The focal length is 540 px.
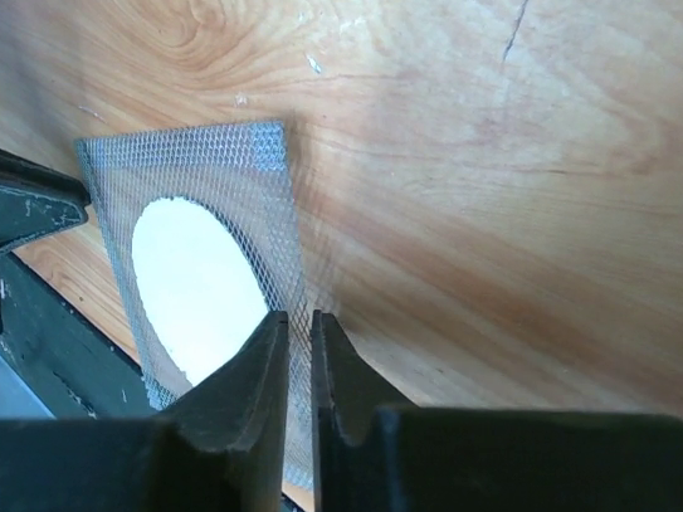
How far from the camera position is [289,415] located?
179mm

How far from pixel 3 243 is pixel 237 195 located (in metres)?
0.11

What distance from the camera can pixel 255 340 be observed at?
118 millimetres

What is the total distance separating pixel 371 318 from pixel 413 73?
63mm

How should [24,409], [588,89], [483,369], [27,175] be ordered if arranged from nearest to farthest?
[588,89]
[483,369]
[27,175]
[24,409]

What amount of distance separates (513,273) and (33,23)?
7.68 inches

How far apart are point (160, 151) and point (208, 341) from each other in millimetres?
68

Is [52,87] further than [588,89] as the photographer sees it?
Yes

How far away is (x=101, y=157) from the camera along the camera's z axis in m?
0.20

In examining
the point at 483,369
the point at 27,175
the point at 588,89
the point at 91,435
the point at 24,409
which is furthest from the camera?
the point at 24,409

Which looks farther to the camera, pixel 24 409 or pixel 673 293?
pixel 24 409

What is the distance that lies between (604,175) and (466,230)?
0.096ft

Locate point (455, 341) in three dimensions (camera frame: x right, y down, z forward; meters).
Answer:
(0.027, 0.020, 0.129)

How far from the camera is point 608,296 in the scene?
104 mm

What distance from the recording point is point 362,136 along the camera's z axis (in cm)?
12.4

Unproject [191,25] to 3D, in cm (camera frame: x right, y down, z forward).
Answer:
(-4.1, -6.3, 14.4)

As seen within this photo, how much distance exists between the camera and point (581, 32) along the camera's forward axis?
0.298 ft

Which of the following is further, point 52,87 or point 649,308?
point 52,87

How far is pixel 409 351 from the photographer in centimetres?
14.0

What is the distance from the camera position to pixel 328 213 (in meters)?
0.14

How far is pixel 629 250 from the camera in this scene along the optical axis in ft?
0.32

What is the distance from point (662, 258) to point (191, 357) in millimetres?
157

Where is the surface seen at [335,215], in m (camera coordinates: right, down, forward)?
(-0.002, -0.010, 0.138)
